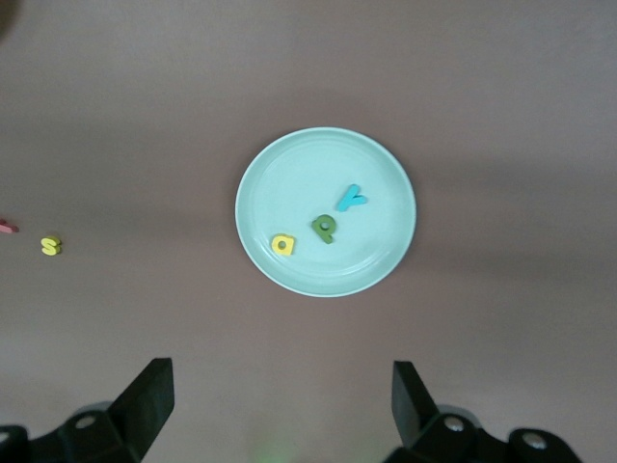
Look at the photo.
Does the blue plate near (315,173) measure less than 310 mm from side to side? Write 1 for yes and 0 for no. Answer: 1
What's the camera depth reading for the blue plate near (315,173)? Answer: 415 mm
